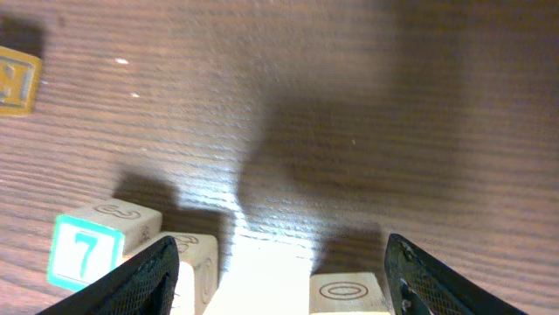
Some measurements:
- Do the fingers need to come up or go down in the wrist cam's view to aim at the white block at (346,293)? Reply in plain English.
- That's a move down.
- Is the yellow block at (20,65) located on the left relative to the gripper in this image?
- yes
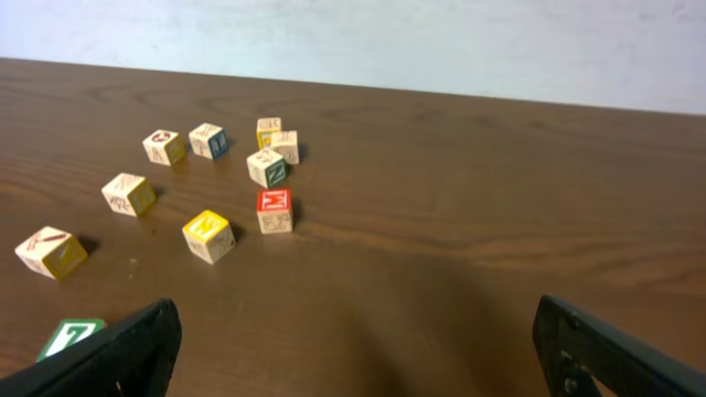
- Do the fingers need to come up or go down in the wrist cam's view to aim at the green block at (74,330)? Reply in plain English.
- That's a move down.
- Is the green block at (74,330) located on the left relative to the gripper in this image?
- yes
